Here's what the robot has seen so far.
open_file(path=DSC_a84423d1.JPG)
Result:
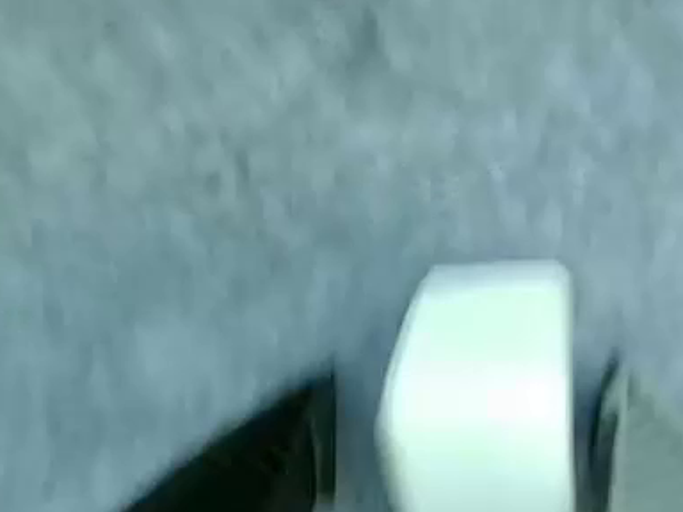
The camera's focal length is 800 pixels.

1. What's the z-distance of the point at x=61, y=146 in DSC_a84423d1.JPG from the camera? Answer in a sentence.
Seen from the camera, the point at x=61, y=146 in DSC_a84423d1.JPG lies at a depth of 4.1 inches.
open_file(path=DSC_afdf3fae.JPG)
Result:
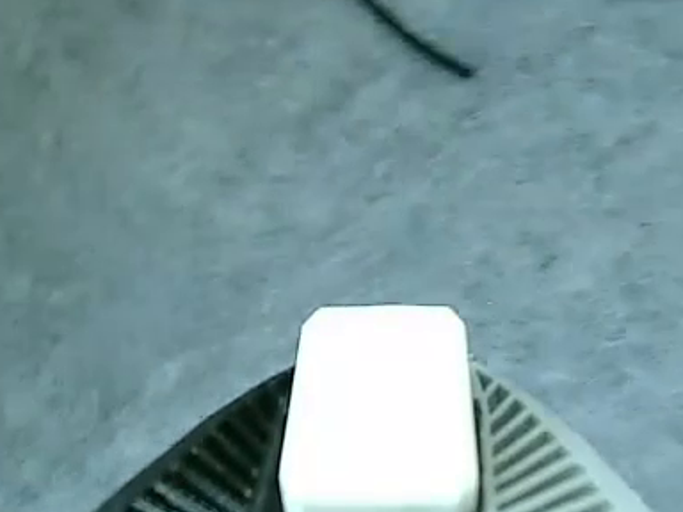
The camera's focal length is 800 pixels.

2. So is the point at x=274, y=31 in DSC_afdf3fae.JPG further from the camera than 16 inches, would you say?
no
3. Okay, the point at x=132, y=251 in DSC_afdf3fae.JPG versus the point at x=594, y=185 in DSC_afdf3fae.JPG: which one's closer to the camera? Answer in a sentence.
Of the point at x=132, y=251 in DSC_afdf3fae.JPG and the point at x=594, y=185 in DSC_afdf3fae.JPG, the one in front from the camera's view is the point at x=594, y=185 in DSC_afdf3fae.JPG.
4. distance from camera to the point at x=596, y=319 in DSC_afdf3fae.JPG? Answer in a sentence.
The depth of the point at x=596, y=319 in DSC_afdf3fae.JPG is 9.6 inches.
